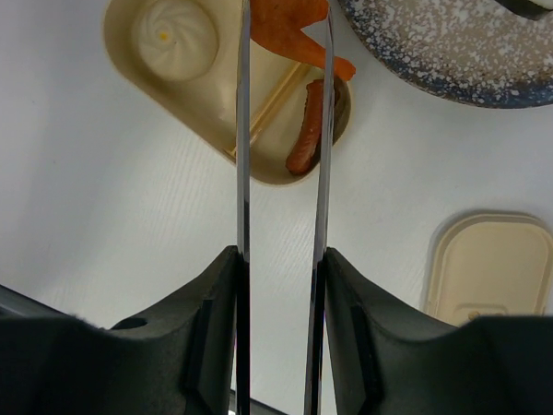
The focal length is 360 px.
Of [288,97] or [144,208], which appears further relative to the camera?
[144,208]

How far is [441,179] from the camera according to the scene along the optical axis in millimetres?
295

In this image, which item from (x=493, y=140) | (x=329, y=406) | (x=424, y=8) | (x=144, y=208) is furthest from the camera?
(x=329, y=406)

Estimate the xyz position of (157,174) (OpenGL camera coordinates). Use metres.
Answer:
(-0.107, 0.029, -0.325)

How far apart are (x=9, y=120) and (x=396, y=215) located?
1.168ft

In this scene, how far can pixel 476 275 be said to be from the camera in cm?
30.7

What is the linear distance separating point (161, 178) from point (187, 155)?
0.033 metres

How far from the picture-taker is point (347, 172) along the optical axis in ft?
0.995

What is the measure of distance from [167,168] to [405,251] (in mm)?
224

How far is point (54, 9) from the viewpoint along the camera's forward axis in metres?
0.297

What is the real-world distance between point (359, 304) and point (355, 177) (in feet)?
0.746

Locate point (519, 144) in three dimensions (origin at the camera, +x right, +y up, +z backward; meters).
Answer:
(0.193, 0.050, -0.279)

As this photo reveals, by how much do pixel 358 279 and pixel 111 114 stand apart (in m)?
0.287

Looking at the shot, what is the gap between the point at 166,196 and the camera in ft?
1.082

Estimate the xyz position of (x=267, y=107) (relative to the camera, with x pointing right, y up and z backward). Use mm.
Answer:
(-7, 81, -293)

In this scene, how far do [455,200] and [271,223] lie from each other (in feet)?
0.520

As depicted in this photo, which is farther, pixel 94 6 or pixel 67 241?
pixel 67 241

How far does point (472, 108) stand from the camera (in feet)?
0.909

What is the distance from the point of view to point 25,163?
0.339 metres

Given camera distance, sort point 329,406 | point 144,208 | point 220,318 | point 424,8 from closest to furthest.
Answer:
point 220,318 → point 424,8 → point 144,208 → point 329,406

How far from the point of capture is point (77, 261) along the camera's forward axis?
14.21 inches

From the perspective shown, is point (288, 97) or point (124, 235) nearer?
point (288, 97)

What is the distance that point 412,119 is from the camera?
285 mm
